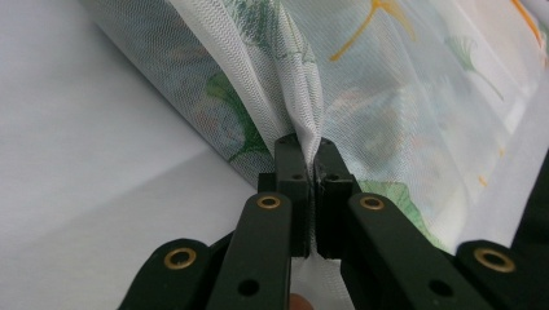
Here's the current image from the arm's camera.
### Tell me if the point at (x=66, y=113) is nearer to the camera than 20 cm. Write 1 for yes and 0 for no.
1

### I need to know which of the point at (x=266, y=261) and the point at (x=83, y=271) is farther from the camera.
point at (x=83, y=271)

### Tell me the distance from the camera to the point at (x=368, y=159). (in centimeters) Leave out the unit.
15.3

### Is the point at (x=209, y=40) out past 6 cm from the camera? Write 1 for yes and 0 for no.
1

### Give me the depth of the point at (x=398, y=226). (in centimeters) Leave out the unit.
6.2

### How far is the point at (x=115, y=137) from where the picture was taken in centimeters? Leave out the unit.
11.9

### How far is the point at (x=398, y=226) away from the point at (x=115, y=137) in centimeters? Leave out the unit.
11.3

